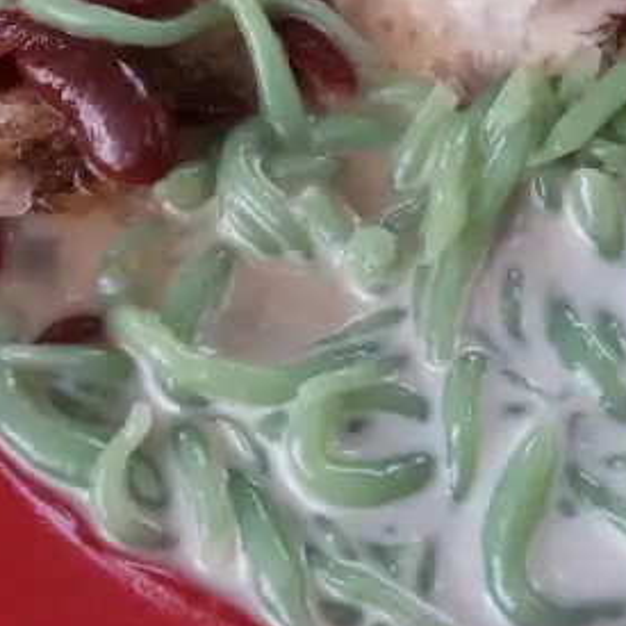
depth at point (440, 251) ... 22 cm
measured depth of the dark red bean at pixel (105, 110) ... 21 cm
point (322, 326) z distance from camera ... 22 cm
